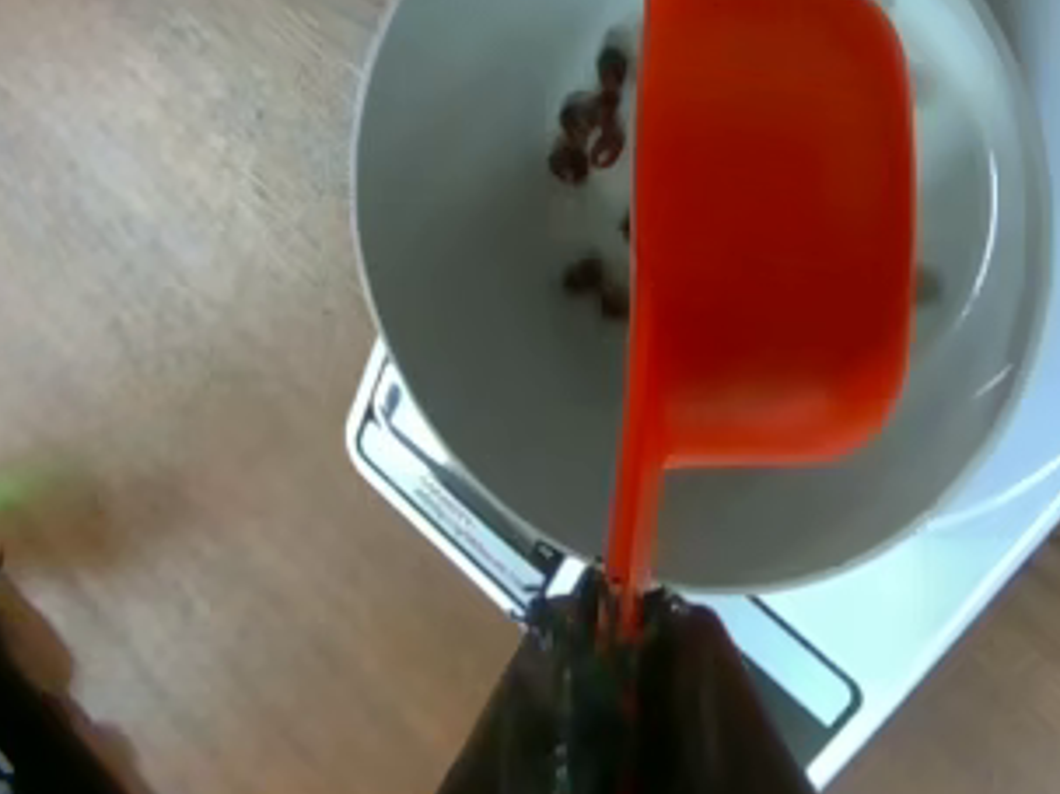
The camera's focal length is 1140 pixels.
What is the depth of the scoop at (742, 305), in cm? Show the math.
Real span ≈ 2.9 cm
Edge pixels: (633, 298), (906, 316)
Span in the image = √((906 − 633)² + (316 − 298)²) = 274 px
Depth = focal length × real span / span in the image = 1140 × 2.9 / 274 = 12.1 cm
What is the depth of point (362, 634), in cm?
34.6
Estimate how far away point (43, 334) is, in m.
0.399
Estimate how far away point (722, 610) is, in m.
0.257
